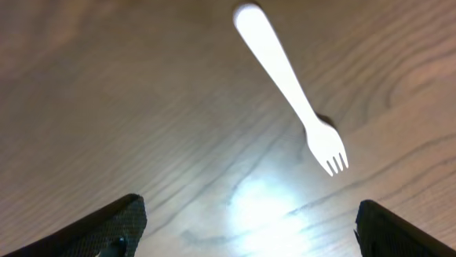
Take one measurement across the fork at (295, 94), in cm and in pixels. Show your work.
Physical size ≈ 16.0 cm
Opposite edges: (241, 5), (341, 170)
Apparent size = sqrt((341 - 241)^2 + (170 - 5)^2) = 193 px
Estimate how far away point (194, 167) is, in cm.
21.6
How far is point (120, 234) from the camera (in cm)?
8.1
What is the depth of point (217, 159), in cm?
21.5
